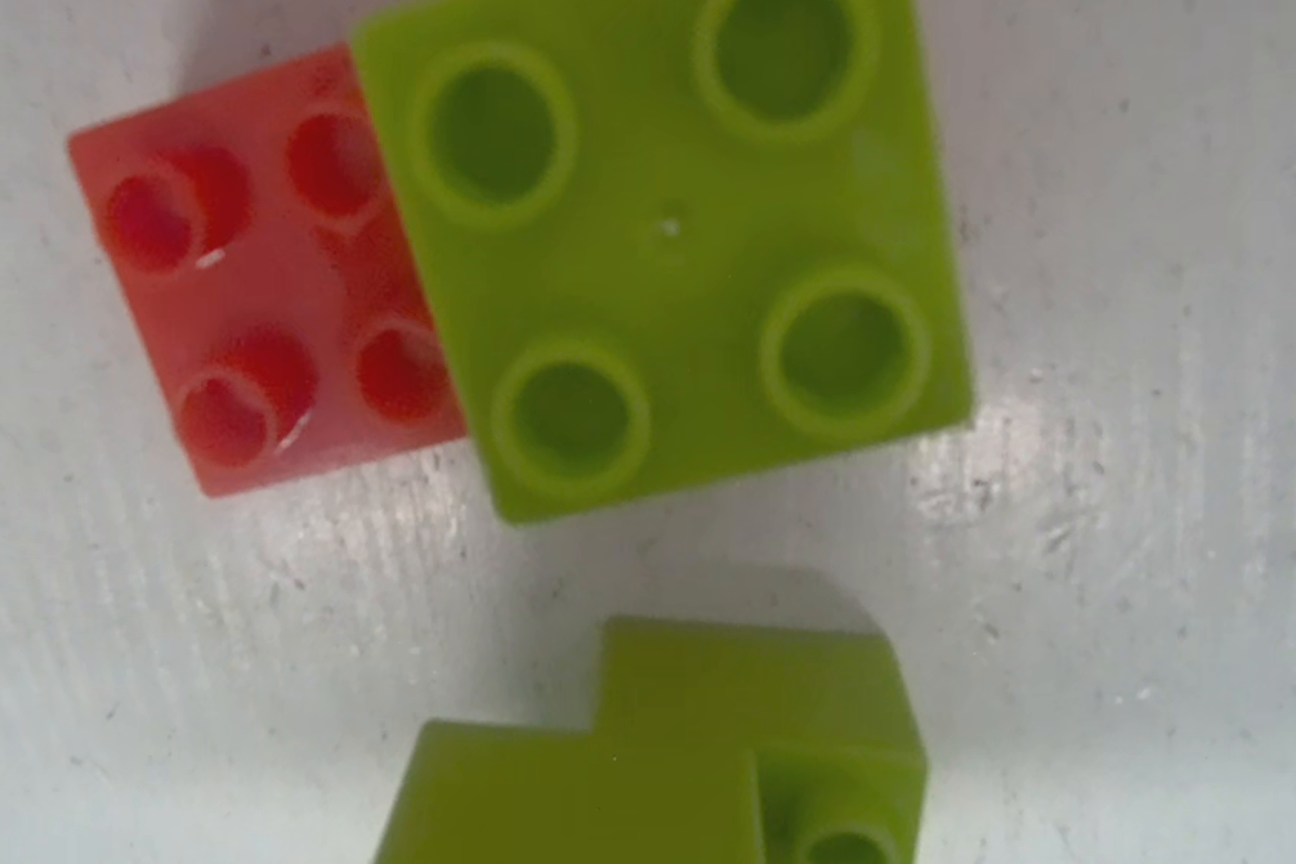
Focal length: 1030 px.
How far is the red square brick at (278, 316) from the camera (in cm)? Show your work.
Real span ≈ 3.1 cm
Edge pixels: (205, 90), (328, 471)
Span in pixels = √((328 − 205)² + (471 − 90)²) = 400 px
Depth = focal length × real span ÷ span in pixels = 1030 × 3.1 ÷ 400 = 8.0 cm
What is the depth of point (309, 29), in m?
0.095
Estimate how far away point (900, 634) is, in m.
0.109
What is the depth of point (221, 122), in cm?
8.1
